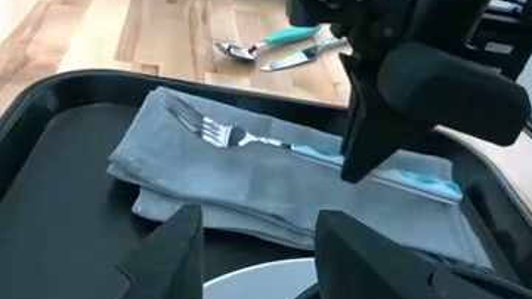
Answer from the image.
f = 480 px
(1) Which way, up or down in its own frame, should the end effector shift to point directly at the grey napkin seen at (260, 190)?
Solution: down
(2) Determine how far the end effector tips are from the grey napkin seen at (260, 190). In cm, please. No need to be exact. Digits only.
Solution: 21
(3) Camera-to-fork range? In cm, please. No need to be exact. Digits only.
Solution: 36
